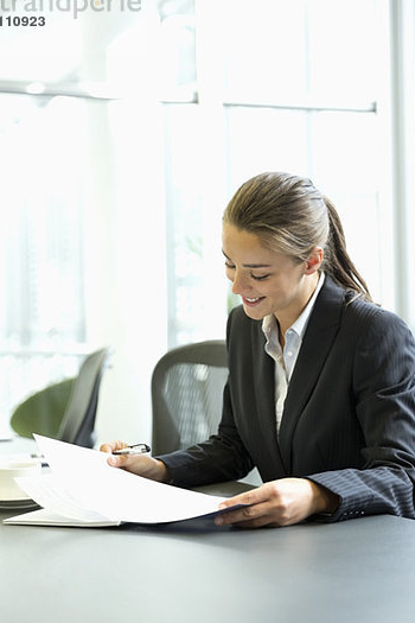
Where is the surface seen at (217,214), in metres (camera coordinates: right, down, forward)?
(0.05, -0.49, 4.59)

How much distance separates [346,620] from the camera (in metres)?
0.99

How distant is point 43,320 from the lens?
4305 mm

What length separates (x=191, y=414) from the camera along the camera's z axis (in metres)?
2.40

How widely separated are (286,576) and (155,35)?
3.77m

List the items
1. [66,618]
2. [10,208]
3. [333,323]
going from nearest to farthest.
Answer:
1. [66,618]
2. [333,323]
3. [10,208]

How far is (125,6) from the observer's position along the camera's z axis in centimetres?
446

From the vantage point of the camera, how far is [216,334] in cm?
458

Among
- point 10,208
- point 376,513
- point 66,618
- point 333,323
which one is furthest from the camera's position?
point 10,208

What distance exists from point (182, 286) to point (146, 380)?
0.50 meters

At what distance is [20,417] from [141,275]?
889mm

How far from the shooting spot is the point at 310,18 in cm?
480

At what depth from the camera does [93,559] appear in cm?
127

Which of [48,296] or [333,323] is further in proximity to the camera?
[48,296]

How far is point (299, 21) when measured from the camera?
4.78m

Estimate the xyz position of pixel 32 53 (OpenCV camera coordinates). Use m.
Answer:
(-0.83, -1.22, 4.31)

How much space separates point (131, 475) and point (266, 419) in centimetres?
33

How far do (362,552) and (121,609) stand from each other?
374 millimetres

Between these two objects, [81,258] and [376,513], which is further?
[81,258]

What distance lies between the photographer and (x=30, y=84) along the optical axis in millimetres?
4290

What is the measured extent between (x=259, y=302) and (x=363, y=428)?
12.4 inches

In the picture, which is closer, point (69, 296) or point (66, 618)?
point (66, 618)

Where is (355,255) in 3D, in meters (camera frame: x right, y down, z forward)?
(0.79, -0.30, 4.90)
